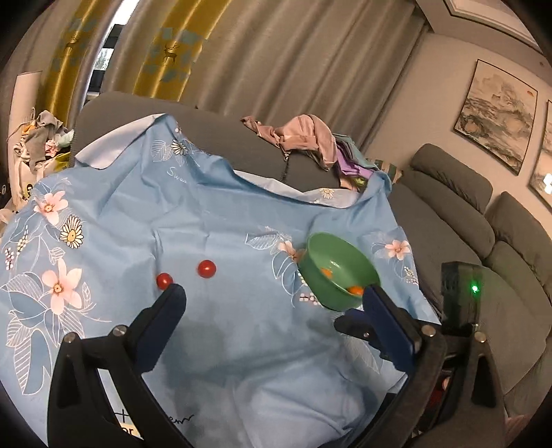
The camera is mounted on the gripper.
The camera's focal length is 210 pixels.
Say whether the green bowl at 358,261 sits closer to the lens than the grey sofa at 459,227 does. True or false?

true

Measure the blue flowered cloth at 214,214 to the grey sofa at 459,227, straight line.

about 112.8 cm

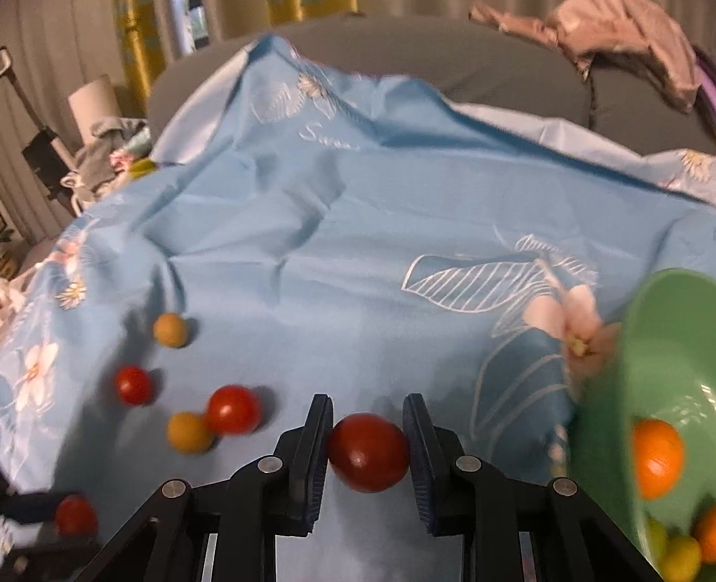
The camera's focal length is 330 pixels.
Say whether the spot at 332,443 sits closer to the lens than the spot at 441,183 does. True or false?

true

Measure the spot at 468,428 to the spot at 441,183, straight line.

about 26.1 cm

